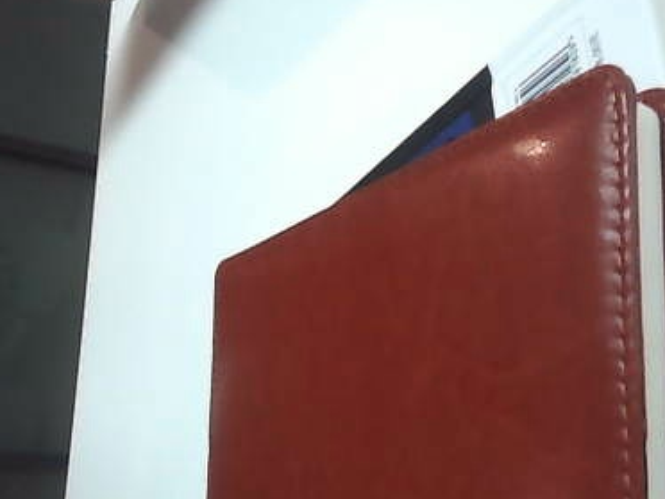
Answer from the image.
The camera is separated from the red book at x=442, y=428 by 20.0 centimetres.
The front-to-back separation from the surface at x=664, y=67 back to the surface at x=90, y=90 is 299.3 centimetres.
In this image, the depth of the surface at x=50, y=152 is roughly 301.8 centimetres.
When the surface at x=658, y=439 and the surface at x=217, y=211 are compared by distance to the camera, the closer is the surface at x=658, y=439.
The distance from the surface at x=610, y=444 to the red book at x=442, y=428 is 5.2 centimetres.
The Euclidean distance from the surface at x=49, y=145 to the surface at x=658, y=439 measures 311.2 centimetres.
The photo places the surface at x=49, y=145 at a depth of 303.2 centimetres.
